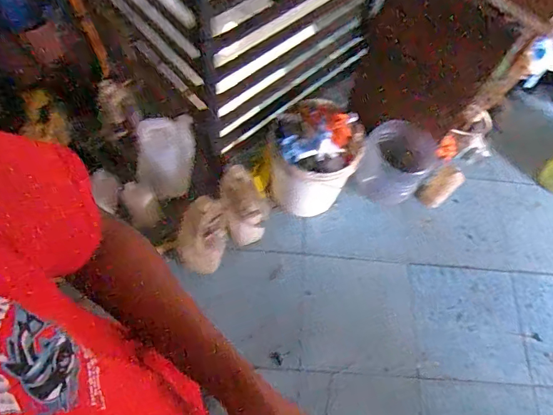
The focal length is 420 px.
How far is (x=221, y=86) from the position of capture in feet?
3.951

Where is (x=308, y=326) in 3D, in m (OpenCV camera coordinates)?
(0.117, 0.441, 1.563)

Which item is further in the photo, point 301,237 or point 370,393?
point 301,237

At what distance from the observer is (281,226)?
63.75 inches

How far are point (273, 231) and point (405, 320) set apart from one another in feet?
1.917

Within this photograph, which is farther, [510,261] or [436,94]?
[510,261]

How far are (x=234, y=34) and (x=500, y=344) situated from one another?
1352mm

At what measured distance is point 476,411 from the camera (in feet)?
4.534

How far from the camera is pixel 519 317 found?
1519 mm

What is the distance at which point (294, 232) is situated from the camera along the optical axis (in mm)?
1620

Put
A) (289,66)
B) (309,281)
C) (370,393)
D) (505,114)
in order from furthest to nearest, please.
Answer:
(505,114), (309,281), (370,393), (289,66)

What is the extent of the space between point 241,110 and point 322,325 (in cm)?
83.0

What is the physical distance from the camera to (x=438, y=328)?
1.502 meters

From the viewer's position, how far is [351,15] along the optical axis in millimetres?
1370

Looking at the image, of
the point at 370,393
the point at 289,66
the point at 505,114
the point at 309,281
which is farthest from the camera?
the point at 505,114

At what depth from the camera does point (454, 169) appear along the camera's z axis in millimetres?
1495

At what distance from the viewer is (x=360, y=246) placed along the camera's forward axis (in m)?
1.615

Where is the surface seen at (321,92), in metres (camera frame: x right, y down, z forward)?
(0.163, -0.420, 1.517)

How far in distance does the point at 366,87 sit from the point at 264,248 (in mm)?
714

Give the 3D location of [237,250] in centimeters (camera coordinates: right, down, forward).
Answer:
(-15.0, 16.5, 160.7)

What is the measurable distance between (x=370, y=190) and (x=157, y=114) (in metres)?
0.839

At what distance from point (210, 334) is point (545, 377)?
4.776ft
